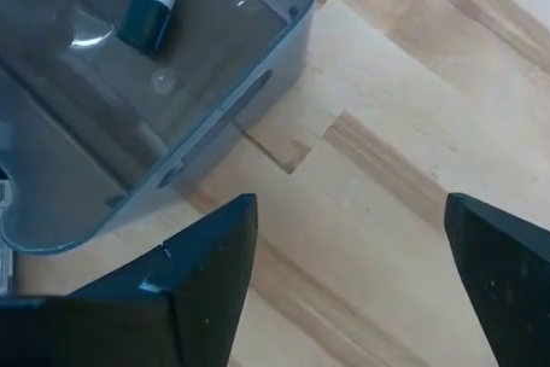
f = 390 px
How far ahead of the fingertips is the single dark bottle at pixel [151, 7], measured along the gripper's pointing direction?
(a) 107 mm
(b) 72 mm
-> (a) 107 mm
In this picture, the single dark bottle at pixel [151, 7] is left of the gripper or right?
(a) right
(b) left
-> (b) left
